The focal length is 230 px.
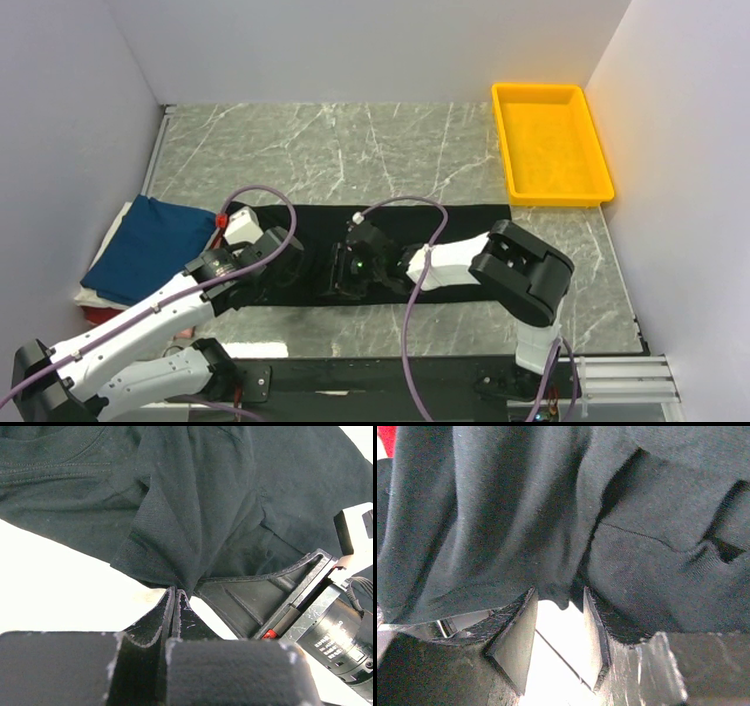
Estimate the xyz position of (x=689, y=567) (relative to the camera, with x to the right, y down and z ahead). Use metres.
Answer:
(0.044, 0.001, 0.084)

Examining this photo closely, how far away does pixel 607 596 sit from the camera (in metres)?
0.127

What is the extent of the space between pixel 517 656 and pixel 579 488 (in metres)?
0.079

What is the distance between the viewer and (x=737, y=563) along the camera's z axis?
71mm

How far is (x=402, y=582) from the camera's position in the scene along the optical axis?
0.136m

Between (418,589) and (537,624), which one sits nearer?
(418,589)

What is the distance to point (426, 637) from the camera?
0.933 feet

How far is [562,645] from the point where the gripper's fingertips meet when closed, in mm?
108

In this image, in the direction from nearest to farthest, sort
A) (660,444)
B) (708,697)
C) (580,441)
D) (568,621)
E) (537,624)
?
(708,697) < (660,444) < (580,441) < (568,621) < (537,624)

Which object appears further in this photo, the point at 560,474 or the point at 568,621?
the point at 568,621

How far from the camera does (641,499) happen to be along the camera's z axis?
0.096 metres

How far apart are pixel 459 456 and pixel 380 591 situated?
0.094 m

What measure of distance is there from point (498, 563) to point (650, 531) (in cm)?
9.2

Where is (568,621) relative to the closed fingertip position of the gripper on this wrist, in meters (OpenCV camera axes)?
(0.005, 0.031, 0.052)

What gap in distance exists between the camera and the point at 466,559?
0.131 meters

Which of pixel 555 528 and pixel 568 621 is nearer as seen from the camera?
pixel 555 528

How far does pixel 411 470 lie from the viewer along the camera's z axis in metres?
0.117

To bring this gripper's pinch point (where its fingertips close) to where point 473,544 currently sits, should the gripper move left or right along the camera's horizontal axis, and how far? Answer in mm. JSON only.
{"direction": "left", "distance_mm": 47}

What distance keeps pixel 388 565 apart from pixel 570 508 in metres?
0.108

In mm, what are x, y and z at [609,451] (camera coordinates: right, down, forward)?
(15, -40, 81)

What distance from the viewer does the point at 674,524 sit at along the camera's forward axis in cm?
8.8

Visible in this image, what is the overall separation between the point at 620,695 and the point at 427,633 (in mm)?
302

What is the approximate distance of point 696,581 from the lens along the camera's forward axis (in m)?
0.084

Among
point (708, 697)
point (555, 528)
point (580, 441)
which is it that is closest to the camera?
point (708, 697)

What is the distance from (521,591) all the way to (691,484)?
11.9 centimetres

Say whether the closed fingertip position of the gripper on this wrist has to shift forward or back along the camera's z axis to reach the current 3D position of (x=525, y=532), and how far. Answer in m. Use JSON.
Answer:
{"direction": "back", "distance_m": 0.022}

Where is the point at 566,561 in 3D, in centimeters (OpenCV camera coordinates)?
(-0.1, -0.2, 14.1)
